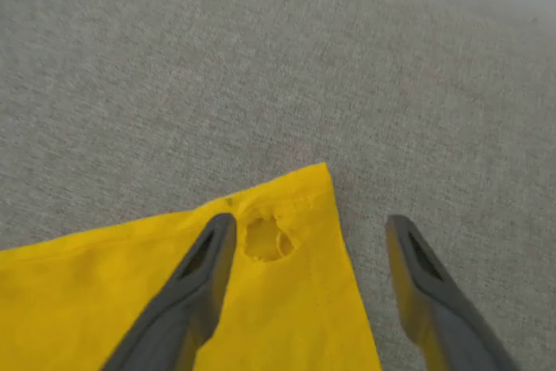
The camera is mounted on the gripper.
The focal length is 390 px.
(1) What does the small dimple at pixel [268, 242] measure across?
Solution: About 17 mm.
